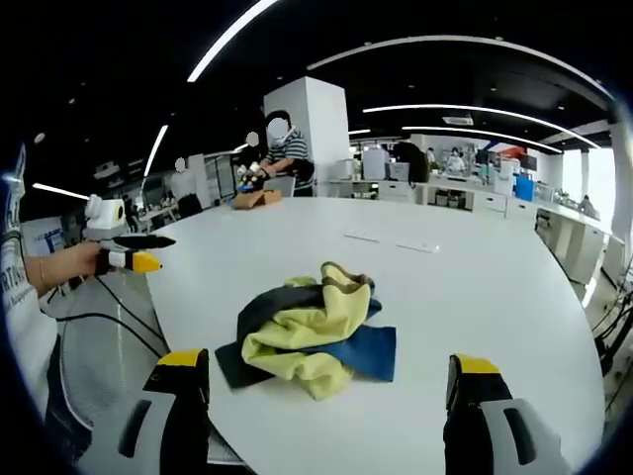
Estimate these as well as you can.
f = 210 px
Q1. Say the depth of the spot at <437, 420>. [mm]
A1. 142 mm

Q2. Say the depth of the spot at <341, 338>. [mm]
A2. 260 mm

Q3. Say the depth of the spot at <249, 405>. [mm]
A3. 190 mm

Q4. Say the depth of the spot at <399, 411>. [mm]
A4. 166 mm

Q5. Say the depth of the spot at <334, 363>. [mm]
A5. 222 mm

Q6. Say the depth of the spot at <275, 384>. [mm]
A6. 218 mm

